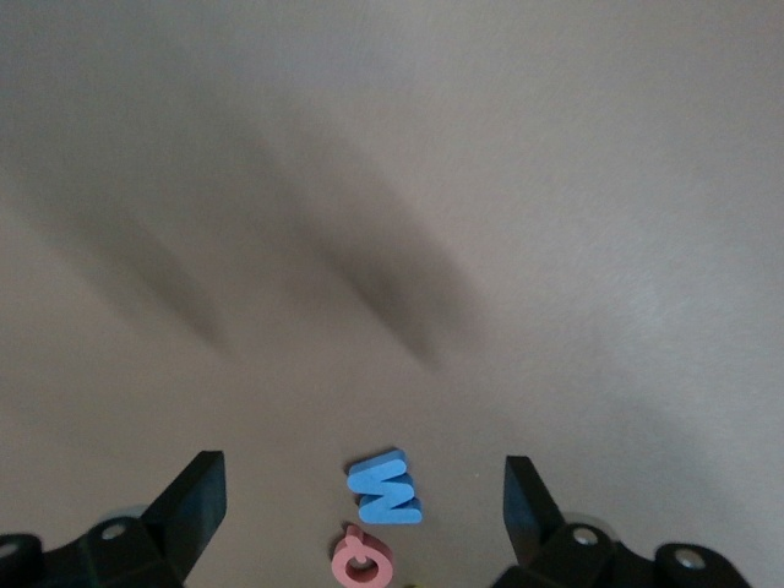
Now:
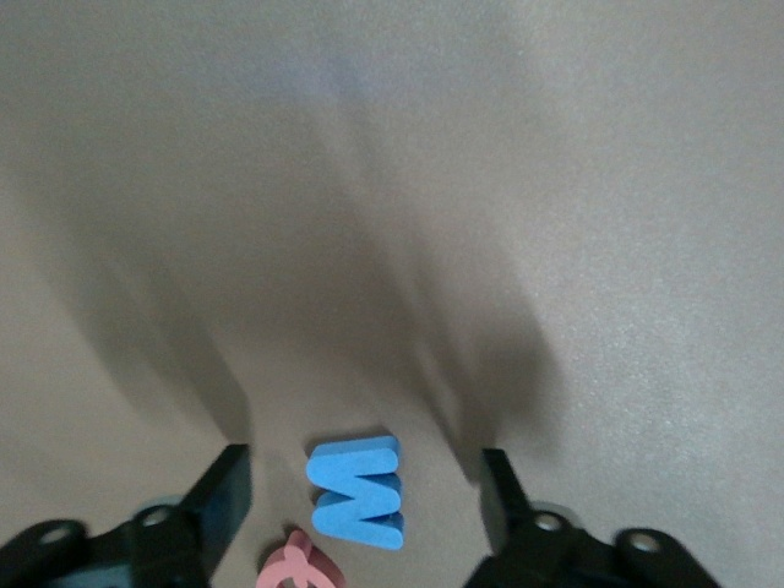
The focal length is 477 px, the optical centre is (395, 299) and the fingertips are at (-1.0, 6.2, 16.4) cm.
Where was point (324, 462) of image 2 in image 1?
[358, 476]
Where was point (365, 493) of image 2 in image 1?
[389, 490]
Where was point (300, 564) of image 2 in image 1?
[358, 546]
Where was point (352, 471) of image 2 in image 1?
[378, 478]
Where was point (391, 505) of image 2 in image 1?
[408, 494]
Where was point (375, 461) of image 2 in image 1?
[392, 468]
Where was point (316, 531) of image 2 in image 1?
[364, 522]
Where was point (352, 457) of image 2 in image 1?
[376, 469]
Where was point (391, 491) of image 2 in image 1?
[406, 485]
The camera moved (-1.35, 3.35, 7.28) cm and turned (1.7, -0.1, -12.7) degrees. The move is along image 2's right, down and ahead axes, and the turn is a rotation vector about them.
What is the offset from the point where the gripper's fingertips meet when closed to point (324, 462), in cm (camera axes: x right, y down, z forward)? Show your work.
Same point in image 1: (358, 476)
Lens distortion: small
Corrected for the turn = (358, 476) rotated by (-1.7, 0.1, 12.7) degrees = (318, 480)
Shift in y = 480 - 462 = 18 px
Pixels from centre = 480 - 299 = 181 px
Depth = (focal length · move down - pixels from centre · move ahead) / shift = (477 · 3.35 - 181 · 7.28) / 18 = (1597.95 - 1317.68) / 18 = 280.27 / 18 = 15.6 cm
Right of the camera = (x - centre x) · depth / focal length = (324 - 395) · 15.6 / 477 = -2.3 cm
Down from the camera = (y - centre y) · depth / focal length = (462 - 299) · 15.6 / 477 = 5.3 cm
From the fingertips = (right, down, depth) - fingertips = (-2.3, 5.3, 15.6) - (-1.0, 6.2, 16.4) = (-1.3, -0.9, -0.8) cm
If I closed now, would that point be between the fingertips? yes
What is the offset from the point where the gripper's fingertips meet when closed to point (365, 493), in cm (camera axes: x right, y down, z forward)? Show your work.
Same point in image 1: (389, 490)
Lens distortion: small
Corrected for the turn = (389, 490) rotated by (-1.7, 0.1, 12.7) degrees = (346, 500)
Shift in x = 346 - 365 = -19 px
Pixels from centre = 346 - 395 = -49 px
Depth = (focal length · move right - pixels from centre · move ahead) / shift = (477 · (-1.35) - (-49) · 7.28) / (-19) = (-643.95 - (-356.72)) / (-19) = -287.23 / (-19) = 15.1 cm
Right of the camera = (x - centre x) · depth / focal length = (365 - 395) · 15.1 / 477 = -0.9 cm
Down from the camera = (y - centre y) · depth / focal length = (493 - 299) · 15.1 / 477 = 6.1 cm
From the fingertips = (right, down, depth) - fingertips = (-0.9, 6.1, 15.1) - (-1.0, 6.2, 16.4) = (0.1, -0.1, -1.3) cm
If I closed now, would that point be between the fingertips? yes
